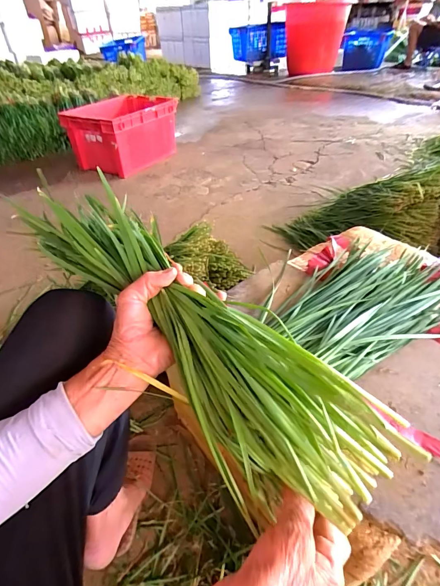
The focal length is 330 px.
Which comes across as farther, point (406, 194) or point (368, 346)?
point (406, 194)

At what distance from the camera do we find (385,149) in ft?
7.318

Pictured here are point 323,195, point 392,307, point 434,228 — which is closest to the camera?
point 392,307

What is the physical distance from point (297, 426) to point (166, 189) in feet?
5.587

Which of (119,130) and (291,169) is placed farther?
(291,169)

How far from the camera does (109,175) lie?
6.348 ft

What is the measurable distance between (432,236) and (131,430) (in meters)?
1.053

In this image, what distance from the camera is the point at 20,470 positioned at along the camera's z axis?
266 mm

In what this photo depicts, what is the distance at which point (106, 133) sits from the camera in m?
1.729

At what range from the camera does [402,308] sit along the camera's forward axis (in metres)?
0.530

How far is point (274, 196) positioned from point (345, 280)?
1.191 meters

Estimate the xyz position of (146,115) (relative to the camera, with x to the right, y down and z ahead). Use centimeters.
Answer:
(-40.1, -96.9, 186.8)

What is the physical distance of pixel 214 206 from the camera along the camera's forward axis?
159.4 centimetres

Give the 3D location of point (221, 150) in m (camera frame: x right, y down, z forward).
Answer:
(0.010, -0.950, 2.286)

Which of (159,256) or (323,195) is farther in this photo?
(323,195)

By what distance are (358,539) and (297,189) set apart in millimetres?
1624

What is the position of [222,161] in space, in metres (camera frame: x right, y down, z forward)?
(0.017, -0.819, 2.134)

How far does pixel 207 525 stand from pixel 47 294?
50.5 cm

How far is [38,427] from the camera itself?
27.5 cm

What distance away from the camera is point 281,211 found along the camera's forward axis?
1.493m

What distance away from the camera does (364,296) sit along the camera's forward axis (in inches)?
21.49

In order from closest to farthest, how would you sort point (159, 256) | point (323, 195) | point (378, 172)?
point (159, 256) < point (323, 195) < point (378, 172)

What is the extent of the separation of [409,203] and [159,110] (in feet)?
4.873
